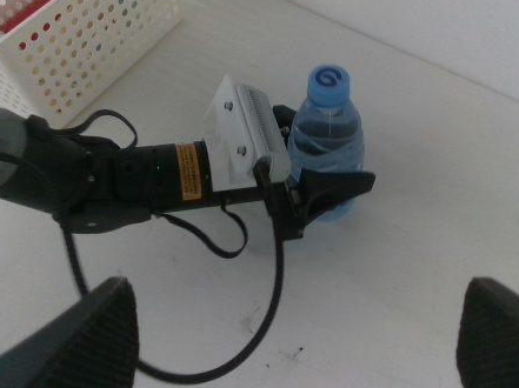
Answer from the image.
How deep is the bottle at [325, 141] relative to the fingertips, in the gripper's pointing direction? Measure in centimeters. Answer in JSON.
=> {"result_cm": 31.1}
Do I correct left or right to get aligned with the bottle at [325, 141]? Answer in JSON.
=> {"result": "right"}
